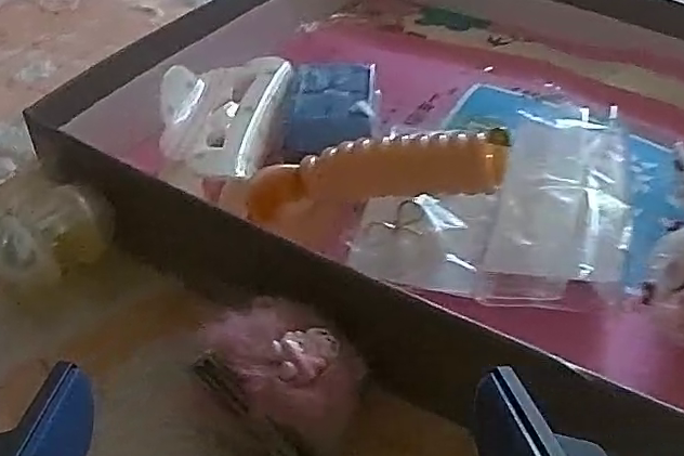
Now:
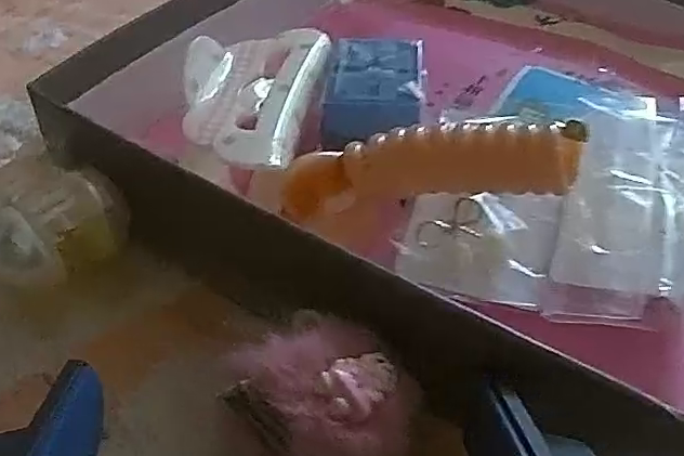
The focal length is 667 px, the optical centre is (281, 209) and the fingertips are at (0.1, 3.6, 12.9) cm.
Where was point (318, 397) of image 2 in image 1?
[271, 362]
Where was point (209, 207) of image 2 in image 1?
[184, 213]
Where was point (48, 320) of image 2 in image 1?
[45, 315]
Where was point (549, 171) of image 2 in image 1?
[477, 175]
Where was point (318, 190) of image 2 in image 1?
[279, 197]
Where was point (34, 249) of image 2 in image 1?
[31, 252]
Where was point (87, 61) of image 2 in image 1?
[75, 89]
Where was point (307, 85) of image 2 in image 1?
[271, 107]
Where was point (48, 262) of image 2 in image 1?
[44, 264]
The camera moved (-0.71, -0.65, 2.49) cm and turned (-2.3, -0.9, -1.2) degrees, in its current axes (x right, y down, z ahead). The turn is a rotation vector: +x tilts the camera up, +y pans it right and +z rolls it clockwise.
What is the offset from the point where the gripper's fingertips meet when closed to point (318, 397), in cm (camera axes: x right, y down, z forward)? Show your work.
Same point in image 1: (271, 362)
Lens distortion: small
Without the rotation = (271, 362) rotated by (2.3, 0.9, 1.2) degrees = (279, 334)
Parallax in y = 334 - 397 = -63 px
Pixels from centre = 334 - 209 = 125 px
Depth = (focal length * move down - pixels from centre * move ahead) / parallax = (667 * (-0.65) - 125 * 2.49) / (-63) = (-433.55 - 311.25) / (-63) = -744.8 / (-63) = 11.8 cm
Right of the camera = (x - centre x) * depth / focal length = (318 - 281) * 11.8 / 667 = 0.7 cm
Down from the camera = (y - centre y) * depth / focal length = (397 - 209) * 11.8 / 667 = 3.3 cm
Offset = (right, down, depth) - fingertips = (0.7, 3.3, 11.8) - (0.1, 3.6, 12.9) = (0.6, -0.3, -1.1) cm
Between the fingers? yes
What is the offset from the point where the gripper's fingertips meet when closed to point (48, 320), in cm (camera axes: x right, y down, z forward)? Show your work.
Same point in image 1: (45, 315)
Lens distortion: large, but it mostly cancels out here
Without the rotation = (45, 315) rotated by (2.3, 0.9, 1.2) degrees = (56, 282)
Parallax in y = 282 - 320 = -38 px
Pixels from centre = 282 - 209 = 73 px
Depth = (focal length * move down - pixels from centre * move ahead) / parallax = (667 * (-0.65) - 73 * 2.49) / (-38) = (-433.55 - 181.77) / (-38) = -615.32 / (-38) = 16.2 cm
Right of the camera ≈ -6.0 cm
Down from the camera ≈ 2.8 cm
Offset = (right, down, depth) - fingertips = (-6.0, 2.8, 16.2) - (0.1, 3.6, 12.9) = (-6.1, -0.8, 3.3) cm
Between the fingers? no
